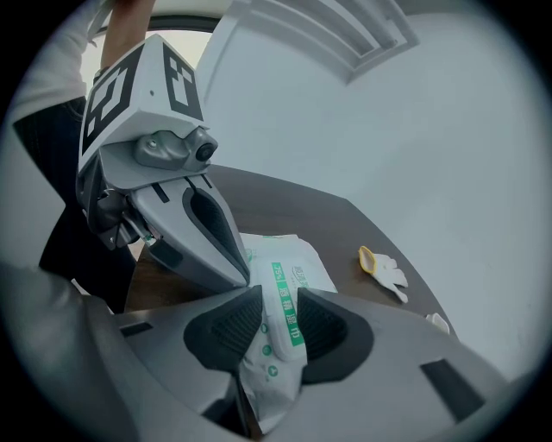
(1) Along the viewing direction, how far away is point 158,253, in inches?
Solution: 2.8 in
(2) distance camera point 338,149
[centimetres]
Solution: 85.0 cm
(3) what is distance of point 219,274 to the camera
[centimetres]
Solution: 9.6 cm
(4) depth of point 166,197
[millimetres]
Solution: 78 mm
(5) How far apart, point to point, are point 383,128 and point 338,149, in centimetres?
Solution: 35.4 cm
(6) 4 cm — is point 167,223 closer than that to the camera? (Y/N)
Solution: N
